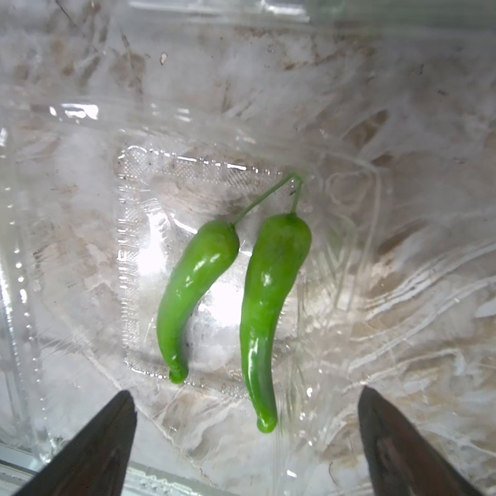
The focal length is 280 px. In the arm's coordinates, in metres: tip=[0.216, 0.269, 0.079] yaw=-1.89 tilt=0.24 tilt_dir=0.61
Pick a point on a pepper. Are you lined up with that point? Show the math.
Pepper: at (282, 246)
Going straight down, the gripper lands at: (264, 336)
Gap right in the picture ≈ 0.006 m
Gap up in the picture ≈ 0.042 m
Picture right, in the arm's axes = (cos(yaw), sin(yaw)) = (cos(-1.89), sin(-1.89)) = (-0.314, -0.949)
Picture up, in the arm's axes = (-sin(yaw), cos(yaw)) = (0.949, -0.314)
Move = gap right × picture right + gap up × picture up = 0.006 × (-0.314, -0.949) + 0.042 × (0.949, -0.314) = (0.038, -0.019) m
New position = tip + move = (0.216, 0.269) + (0.038, -0.019) = (0.254, 0.250) m
Distance to move = √(0.038² + (-0.019)²) = 0.042 m
Lined up (within 0.02 m)? 0.042 ≥ 0.02, so no
